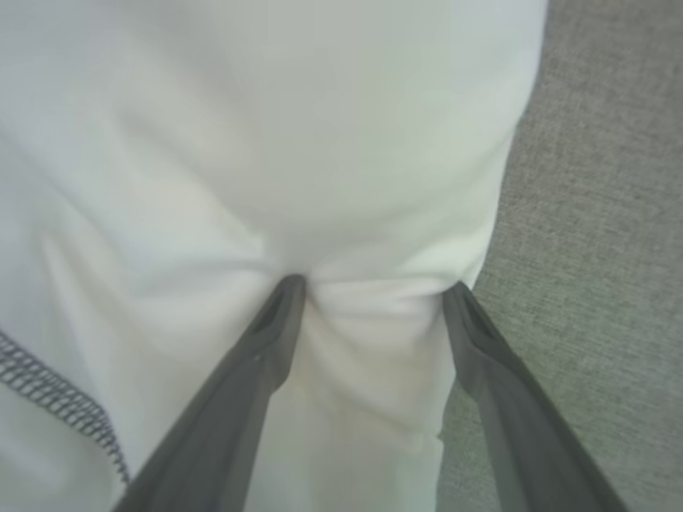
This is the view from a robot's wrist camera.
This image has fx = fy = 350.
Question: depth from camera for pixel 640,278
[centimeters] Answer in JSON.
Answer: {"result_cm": 8.5}

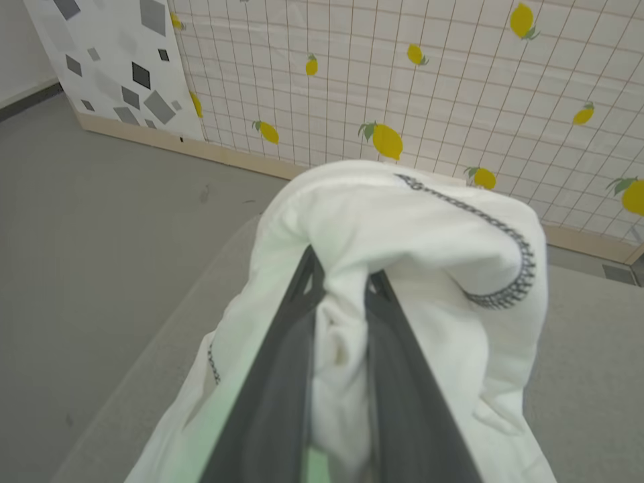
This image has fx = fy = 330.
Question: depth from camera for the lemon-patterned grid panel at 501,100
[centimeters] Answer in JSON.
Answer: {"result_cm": 66.0}

